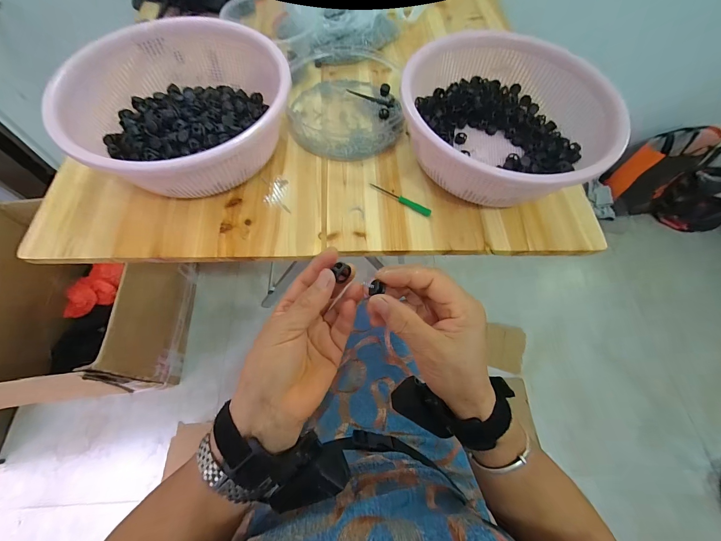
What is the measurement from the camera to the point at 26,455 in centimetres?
91.4

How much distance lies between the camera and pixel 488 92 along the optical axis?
0.491 meters

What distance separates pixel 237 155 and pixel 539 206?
40.9 cm

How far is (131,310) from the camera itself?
76.5 centimetres

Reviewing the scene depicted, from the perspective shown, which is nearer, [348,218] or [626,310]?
[348,218]

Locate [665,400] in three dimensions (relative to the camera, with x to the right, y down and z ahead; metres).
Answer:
(1.204, 0.512, 1.198)

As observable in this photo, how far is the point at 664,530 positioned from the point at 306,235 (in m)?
1.357

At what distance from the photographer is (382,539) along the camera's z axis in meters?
0.209

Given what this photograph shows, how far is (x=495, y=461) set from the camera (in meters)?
0.261

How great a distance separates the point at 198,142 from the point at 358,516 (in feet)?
1.423

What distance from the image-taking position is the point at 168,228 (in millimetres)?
402

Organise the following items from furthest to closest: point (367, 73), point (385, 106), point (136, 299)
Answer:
1. point (136, 299)
2. point (367, 73)
3. point (385, 106)

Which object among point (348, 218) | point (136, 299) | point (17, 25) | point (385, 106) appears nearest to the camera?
point (348, 218)

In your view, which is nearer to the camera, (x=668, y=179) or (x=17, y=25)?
(x=17, y=25)

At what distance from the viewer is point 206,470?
0.720 ft

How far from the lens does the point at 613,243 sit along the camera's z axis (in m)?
1.325

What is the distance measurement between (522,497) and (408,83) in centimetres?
45.5

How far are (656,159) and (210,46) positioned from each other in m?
1.531

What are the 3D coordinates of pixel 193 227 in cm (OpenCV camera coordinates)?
(-22.5, -5.8, 40.5)

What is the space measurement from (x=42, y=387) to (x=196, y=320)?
440 millimetres

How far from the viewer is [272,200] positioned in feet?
1.399

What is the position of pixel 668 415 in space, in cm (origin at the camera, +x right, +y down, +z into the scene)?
(108.7, 51.0, 107.2)

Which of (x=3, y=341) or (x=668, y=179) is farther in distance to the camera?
(x=668, y=179)
